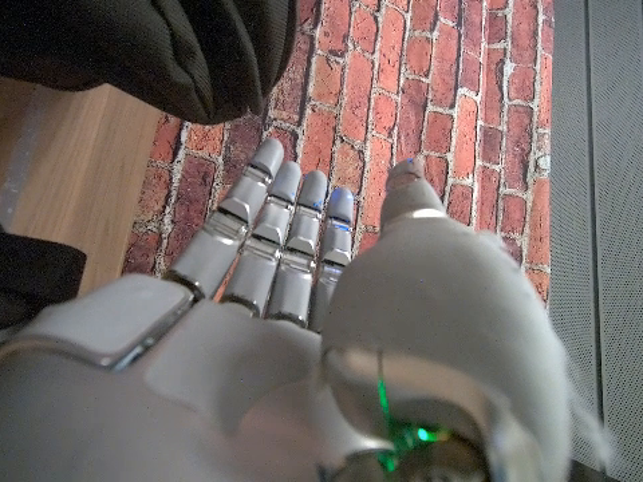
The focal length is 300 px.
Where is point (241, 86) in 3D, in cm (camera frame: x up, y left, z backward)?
(7.9, 4.5, -16.7)

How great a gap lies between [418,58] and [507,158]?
29.4cm

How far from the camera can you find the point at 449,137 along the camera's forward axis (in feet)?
2.235

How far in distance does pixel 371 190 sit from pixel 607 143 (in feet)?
4.140

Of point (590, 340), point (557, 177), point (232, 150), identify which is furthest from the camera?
point (557, 177)

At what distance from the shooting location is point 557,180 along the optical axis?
139.0 centimetres

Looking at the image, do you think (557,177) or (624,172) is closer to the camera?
(624,172)

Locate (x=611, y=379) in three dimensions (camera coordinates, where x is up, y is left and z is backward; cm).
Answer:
(-47.0, -105.6, -109.9)

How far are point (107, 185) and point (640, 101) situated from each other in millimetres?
1736

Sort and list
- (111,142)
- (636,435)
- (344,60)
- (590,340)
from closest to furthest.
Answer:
1. (111,142)
2. (344,60)
3. (636,435)
4. (590,340)

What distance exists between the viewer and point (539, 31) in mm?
756

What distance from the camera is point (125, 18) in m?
0.108

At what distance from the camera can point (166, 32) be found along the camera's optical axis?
12.0 cm

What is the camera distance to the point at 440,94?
27.12 inches

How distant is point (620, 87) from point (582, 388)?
111.5 cm

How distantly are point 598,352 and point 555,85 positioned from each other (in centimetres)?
112.1

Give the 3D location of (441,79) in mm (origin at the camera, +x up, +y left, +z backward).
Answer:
(337, -270, -694)

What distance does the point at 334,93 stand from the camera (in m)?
0.606

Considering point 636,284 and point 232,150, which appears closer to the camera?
point 232,150

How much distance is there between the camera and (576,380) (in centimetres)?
119.9

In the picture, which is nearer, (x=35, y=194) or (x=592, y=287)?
(x=35, y=194)

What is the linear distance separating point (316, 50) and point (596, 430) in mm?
1520

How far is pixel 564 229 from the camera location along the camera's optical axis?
4.405 feet
